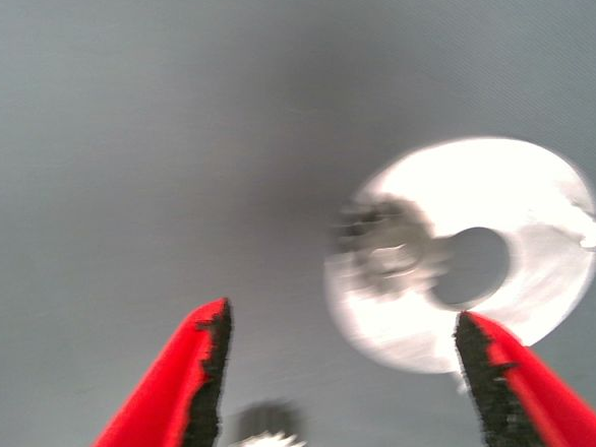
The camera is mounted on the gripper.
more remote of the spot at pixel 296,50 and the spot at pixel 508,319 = spot at pixel 508,319
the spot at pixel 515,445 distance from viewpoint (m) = 0.066
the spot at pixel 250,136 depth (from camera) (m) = 0.171
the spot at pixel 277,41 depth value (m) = 0.157
